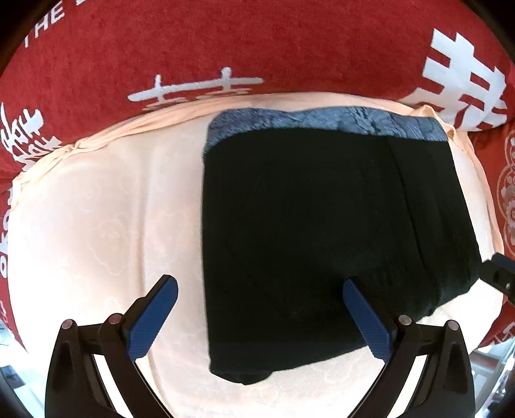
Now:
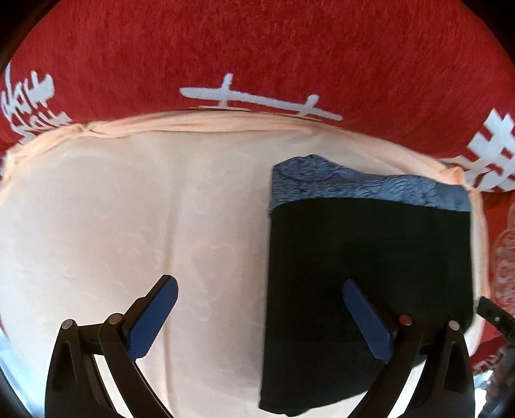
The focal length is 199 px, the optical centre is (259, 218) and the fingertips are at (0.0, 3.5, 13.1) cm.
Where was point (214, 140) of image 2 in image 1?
[169, 131]
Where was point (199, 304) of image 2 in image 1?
[162, 269]
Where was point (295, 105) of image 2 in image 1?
[214, 81]
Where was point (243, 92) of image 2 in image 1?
[170, 85]
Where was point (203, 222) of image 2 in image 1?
[163, 197]
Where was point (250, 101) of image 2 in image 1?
[178, 90]
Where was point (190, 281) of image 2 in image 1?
[154, 249]
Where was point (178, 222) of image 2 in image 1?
[145, 202]
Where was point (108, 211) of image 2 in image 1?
[92, 207]
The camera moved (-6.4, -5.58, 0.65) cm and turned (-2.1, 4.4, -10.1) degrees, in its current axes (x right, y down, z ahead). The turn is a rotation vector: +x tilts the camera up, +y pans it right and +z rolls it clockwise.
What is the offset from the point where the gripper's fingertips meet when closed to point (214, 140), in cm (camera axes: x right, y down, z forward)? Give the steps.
In image 1: (169, 131)
Lens distortion: too large to triangulate
Depth ≈ 20.7 cm
Right of the camera ≈ -5.0 cm
Down from the camera ≈ -8.8 cm
From the fingertips = (right, down, depth) − fingertips = (-5.0, -8.8, 20.7) − (0.0, 3.5, 13.1) = (-5.0, -12.3, 7.6) cm
Between the fingers? no
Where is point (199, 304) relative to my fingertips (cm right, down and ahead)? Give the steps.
In image 1: (162, 269)
Lens distortion: too large to triangulate
Depth ≈ 17.2 cm
Right of the camera ≈ -5.7 cm
Down from the camera ≈ 8.3 cm
From the fingertips = (right, down, depth) − fingertips = (-5.7, 8.3, 17.2) − (0.0, 3.5, 13.1) = (-5.7, 4.8, 4.1) cm
Between the fingers? no
